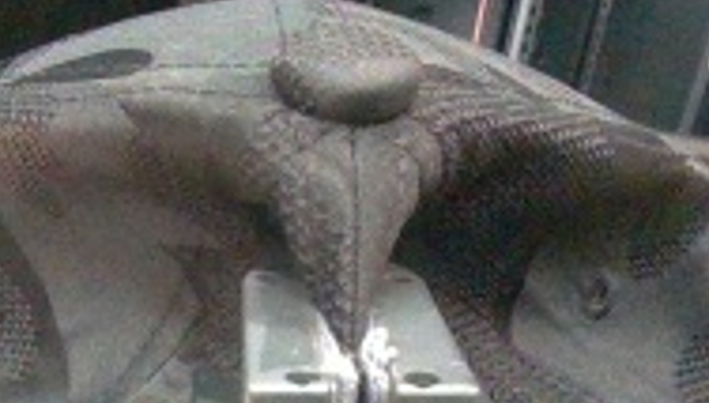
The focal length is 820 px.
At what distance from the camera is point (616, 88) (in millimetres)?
2130

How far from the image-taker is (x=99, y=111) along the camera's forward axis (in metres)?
0.11

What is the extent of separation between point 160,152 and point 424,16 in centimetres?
141.4

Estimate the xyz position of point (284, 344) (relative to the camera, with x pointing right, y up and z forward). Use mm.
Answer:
(-8, -16, 88)

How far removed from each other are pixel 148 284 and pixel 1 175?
0.03 m

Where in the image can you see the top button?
[348, 84]

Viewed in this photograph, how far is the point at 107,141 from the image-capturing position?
10.8 centimetres

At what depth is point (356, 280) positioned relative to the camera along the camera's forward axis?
0.10 m

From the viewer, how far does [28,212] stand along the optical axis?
111mm

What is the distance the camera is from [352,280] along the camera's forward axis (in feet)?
0.31

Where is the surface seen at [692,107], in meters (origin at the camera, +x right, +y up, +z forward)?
(0.602, 0.164, 1.601)

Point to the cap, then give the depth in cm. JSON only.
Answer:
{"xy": [13, 367], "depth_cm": 11.3}

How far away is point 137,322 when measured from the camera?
11.5cm

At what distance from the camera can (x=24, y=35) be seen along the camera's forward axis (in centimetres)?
137.9

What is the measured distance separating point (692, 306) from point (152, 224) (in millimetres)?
85
